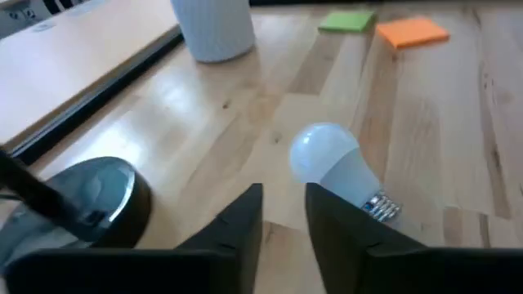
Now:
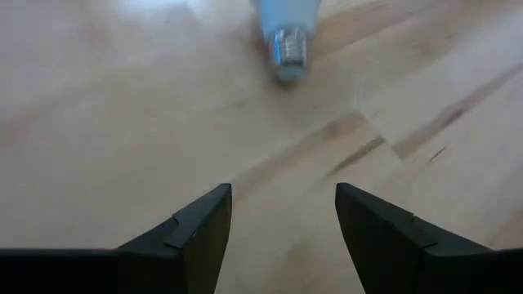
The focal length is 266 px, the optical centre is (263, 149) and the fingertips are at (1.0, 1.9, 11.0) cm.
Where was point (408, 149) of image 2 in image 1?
[504, 208]
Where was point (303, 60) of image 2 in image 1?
[396, 210]
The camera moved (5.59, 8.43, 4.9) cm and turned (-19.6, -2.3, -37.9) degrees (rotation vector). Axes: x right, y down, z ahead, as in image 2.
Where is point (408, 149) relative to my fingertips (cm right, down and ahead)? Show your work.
In image 1: (504, 208)
Lens distortion: small
Without the rotation = (504, 208) rotated by (19.6, 2.3, 37.9) degrees = (442, 251)
Shift in y = 251 − 149 = 102 px
Pixels from centre = 251 − 149 = 102 px
Depth = (focal length × move down − pixels from centre × move ahead) / shift = (266 × 8.43 − 102 × 4.9) / 102 = (2242.38 − 499.8) / 102 = 1742.58 / 102 = 17.1 cm
Right of the camera = (x − centre x) × depth / focal length = (408 − 263) × 17.1 / 266 = 9.3 cm
Down from the camera = (y − centre y) × depth / focal length = (149 − 149) × 17.1 / 266 = 0.0 cm
From the fingertips = (right, down, depth) − fingertips = (9.3, 0.0, 17.1) − (1.0, 1.9, 11.0) = (8.3, -1.9, 6.1) cm
If I closed now, would that point be between the fingertips? no
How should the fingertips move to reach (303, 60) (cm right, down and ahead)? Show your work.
In image 1: (396, 210)
Lens distortion: small
Without the rotation = (396, 210) rotated by (19.6, 2.3, 37.9) degrees = (365, 193)
Shift in y = 193 − 60 = 133 px
Pixels from centre = 193 − 149 = 44 px
Depth = (focal length × move down − pixels from centre × move ahead) / shift = (266 × 8.43 − 44 × 4.9) / 133 = (2242.38 − 215.6) / 133 = 2026.78 / 133 = 15.2 cm
Right of the camera = (x − centre x) × depth / focal length = (303 − 263) × 15.2 / 266 = 2.3 cm
Down from the camera = (y − centre y) × depth / focal length = (60 − 149) × 15.2 / 266 = -5.1 cm
From the fingertips = (right, down, depth) − fingertips = (2.3, -5.1, 15.2) − (1.0, 1.9, 11.0) = (1.3, -7.0, 4.2) cm
If I closed now, would that point be between the fingertips? no
